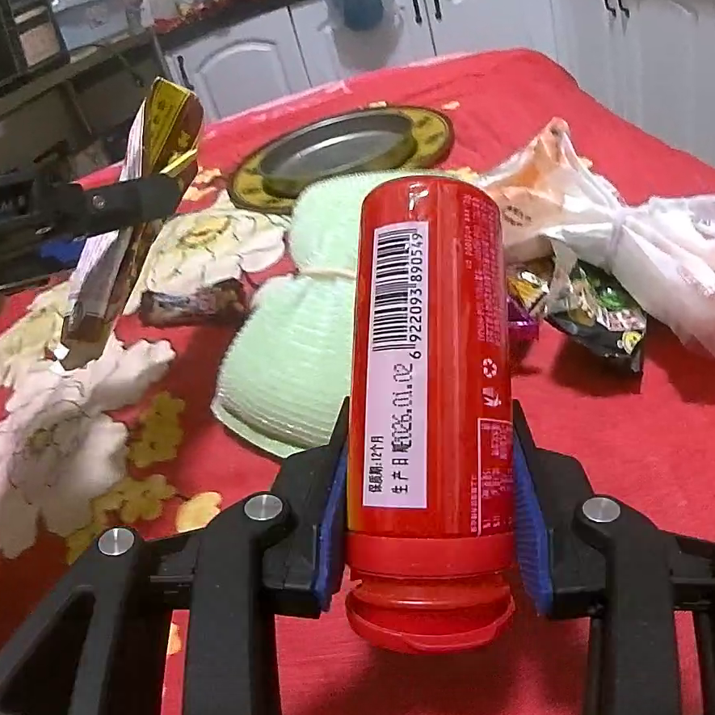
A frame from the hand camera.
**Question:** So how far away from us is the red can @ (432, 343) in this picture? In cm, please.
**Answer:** Its depth is about 9.4 centimeters.

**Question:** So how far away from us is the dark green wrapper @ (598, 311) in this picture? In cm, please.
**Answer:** Its depth is about 19.9 centimeters.

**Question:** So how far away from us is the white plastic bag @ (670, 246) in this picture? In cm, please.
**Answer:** Its depth is about 18.7 centimeters.

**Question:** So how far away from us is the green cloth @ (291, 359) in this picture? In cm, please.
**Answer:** Its depth is about 18.2 centimeters.

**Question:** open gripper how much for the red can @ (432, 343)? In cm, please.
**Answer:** Probably around 3.2 centimeters.

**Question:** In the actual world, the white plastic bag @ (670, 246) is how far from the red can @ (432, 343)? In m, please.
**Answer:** About 0.138 meters, straight-line.

